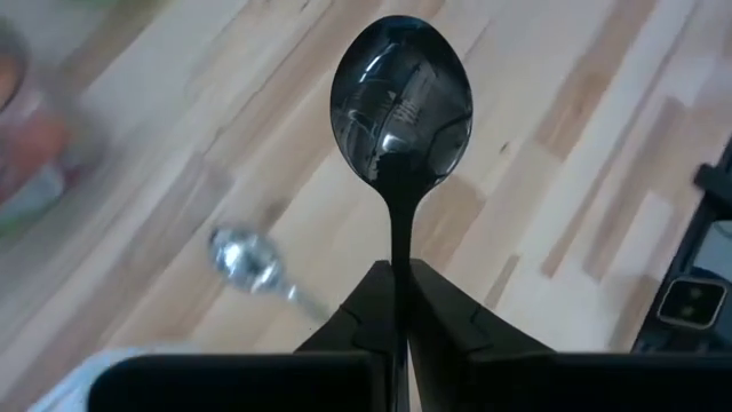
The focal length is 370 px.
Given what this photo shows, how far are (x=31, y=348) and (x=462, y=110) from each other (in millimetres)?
322

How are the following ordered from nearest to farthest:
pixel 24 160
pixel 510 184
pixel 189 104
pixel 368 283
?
1. pixel 368 283
2. pixel 24 160
3. pixel 189 104
4. pixel 510 184

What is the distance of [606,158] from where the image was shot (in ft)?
1.156

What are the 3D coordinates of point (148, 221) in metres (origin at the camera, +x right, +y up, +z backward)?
(-0.164, -0.009, -0.275)

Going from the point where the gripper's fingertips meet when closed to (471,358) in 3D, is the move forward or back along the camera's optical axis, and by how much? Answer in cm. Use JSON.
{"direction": "back", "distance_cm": 5.4}

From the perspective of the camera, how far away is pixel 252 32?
1.006 feet

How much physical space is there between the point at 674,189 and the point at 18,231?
55.9 cm

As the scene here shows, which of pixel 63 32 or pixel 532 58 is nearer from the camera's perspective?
pixel 63 32

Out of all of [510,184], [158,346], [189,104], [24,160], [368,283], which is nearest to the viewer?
[368,283]

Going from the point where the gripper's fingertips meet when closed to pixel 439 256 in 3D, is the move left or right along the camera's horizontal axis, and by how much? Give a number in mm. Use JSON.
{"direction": "right", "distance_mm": 50}

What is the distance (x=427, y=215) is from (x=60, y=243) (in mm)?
276

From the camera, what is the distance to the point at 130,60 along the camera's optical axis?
0.941ft

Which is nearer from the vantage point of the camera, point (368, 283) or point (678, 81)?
point (368, 283)

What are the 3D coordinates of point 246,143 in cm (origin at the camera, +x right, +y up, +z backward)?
(-9.7, 5.3, -29.5)

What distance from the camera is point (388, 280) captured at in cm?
8.9

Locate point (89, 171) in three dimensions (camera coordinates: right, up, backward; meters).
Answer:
(-0.207, 0.029, -0.272)

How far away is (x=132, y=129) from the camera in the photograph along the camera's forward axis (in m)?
0.281

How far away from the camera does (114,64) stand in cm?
28.4

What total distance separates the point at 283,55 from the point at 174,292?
0.677 feet

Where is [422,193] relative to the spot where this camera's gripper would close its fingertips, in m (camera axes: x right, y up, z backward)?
(0.004, 0.023, 0.010)

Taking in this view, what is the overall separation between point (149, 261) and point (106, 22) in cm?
19.1

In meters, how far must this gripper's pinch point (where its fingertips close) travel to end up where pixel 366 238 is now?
0.193

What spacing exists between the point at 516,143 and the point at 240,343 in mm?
287

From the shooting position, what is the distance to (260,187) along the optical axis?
0.958 ft

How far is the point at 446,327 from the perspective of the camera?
66mm

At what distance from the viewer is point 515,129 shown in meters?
0.339

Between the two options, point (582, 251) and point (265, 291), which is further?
point (582, 251)
